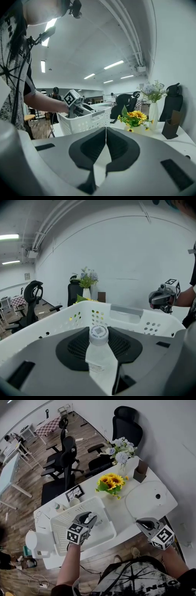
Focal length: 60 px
What distance separates the basket at (85, 123) from the camera, in metres?
0.209
Let me know the depth of the spot at (120, 56). (in metres)
3.028
quick q: the spot at (90, 114) farther from cam than the spot at (98, 101)? (Y/N)
N.
How far into the scene is the spot at (66, 79), counting from the camera, in metres?
5.016
Camera-to-spot at (98, 118) range, in metres?
0.270
Quick one: depth of the spot at (69, 124), in metres?
0.180
Say the depth of the spot at (106, 116). (in metres)
0.309
Judging from the image, how far is the spot at (66, 79) from the basket at (85, 123), in metres?
5.918
